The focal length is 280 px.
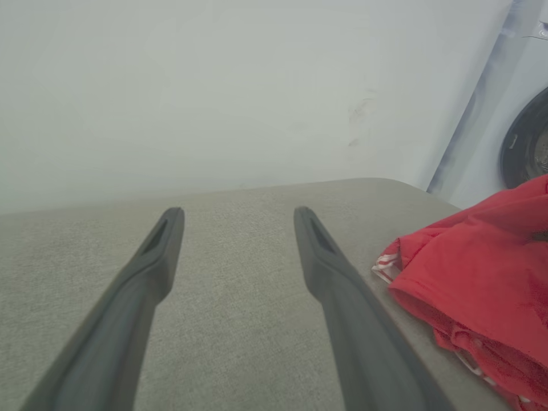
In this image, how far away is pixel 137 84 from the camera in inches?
18.60

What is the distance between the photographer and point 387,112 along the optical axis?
83.6cm

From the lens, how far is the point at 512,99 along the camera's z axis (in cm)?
87.4

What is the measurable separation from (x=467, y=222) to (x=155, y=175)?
20.66 inches

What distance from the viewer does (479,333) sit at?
0.769 ft

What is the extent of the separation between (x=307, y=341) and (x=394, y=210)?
12.73 inches

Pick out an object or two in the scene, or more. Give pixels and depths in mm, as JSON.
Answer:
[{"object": "pale wall", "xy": [168, 86], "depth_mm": 501}, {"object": "garment", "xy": [488, 274], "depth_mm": 270}]

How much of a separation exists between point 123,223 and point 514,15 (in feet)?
3.873

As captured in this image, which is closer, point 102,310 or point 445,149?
point 102,310

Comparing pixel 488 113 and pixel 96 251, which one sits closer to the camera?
pixel 96 251

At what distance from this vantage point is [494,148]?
3.123ft

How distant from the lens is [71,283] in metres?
0.225

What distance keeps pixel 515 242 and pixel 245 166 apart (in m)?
0.510

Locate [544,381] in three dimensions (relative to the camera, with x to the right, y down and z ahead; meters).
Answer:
(0.203, 0.132, 0.217)

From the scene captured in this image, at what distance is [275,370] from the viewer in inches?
7.89

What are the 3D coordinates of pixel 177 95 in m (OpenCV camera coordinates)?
(-0.184, -0.213, 0.517)

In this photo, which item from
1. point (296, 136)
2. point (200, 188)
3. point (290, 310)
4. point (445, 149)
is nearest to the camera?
point (290, 310)

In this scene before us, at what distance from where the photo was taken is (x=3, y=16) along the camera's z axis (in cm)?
33.9
